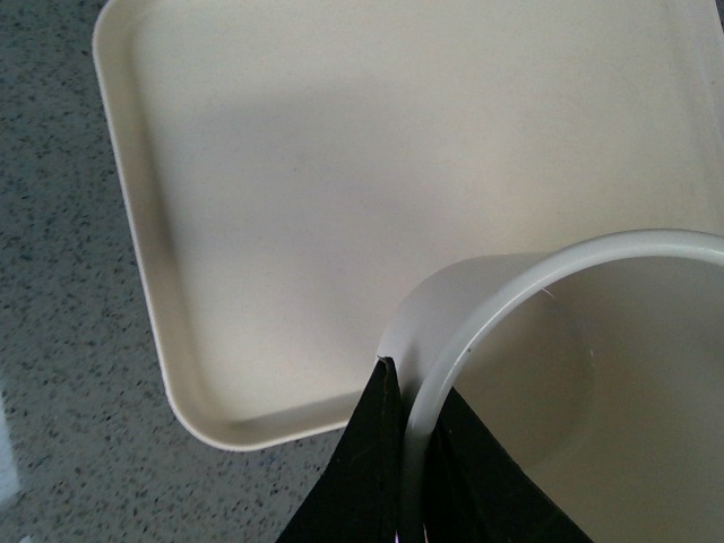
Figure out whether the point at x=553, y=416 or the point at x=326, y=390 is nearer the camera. The point at x=553, y=416 is closer.
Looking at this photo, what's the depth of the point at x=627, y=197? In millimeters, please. It's roughly 228 millimeters from the lens.
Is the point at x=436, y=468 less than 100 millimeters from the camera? yes
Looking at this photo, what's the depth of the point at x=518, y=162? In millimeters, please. That's 223 millimeters.
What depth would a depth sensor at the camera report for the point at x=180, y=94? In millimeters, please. Somewhere near 212 millimeters.
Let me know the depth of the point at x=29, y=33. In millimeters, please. 207 millimeters.
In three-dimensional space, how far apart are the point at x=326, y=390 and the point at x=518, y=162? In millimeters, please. It's about 145 millimeters.
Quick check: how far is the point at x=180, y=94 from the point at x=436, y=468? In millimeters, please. 207 millimeters
